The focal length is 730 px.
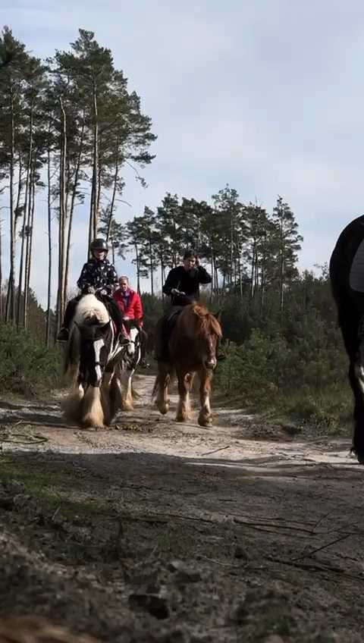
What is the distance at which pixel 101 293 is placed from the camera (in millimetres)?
10727

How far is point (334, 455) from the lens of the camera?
28.3 ft

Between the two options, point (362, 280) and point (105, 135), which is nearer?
point (362, 280)

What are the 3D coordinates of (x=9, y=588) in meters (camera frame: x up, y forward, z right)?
(-0.65, 1.78, -0.42)

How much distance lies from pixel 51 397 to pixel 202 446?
801 cm

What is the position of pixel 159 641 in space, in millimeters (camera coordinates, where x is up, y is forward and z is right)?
(-748, 1713, -52)

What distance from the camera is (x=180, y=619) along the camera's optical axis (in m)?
1.98

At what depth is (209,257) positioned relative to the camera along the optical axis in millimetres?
68625

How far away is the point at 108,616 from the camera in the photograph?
1.76 metres

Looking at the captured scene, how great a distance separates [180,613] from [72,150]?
38.2 metres

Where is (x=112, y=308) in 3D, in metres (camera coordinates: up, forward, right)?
(0.19, 10.70, -1.02)

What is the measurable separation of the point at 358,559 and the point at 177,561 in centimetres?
162

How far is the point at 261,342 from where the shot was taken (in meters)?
18.9

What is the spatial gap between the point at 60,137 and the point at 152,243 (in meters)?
31.9

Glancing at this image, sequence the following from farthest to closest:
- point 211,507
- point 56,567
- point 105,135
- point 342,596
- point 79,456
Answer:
point 105,135 → point 79,456 → point 211,507 → point 342,596 → point 56,567

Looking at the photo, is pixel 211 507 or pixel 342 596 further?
pixel 211 507

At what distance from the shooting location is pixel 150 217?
6806 cm

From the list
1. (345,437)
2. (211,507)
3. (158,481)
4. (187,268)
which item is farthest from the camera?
(187,268)

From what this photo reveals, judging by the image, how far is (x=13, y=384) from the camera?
15984 millimetres

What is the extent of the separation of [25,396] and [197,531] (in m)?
12.2

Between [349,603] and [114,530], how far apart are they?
42.4 inches

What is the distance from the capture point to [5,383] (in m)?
15.8
